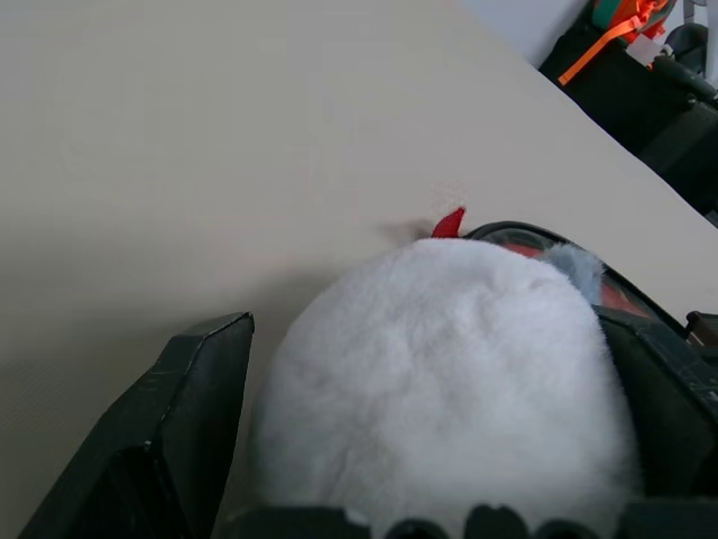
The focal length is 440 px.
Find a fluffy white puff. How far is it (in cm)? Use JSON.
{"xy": [444, 382], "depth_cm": 6.9}
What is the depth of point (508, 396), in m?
0.068
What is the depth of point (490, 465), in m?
0.064
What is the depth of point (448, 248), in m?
0.090
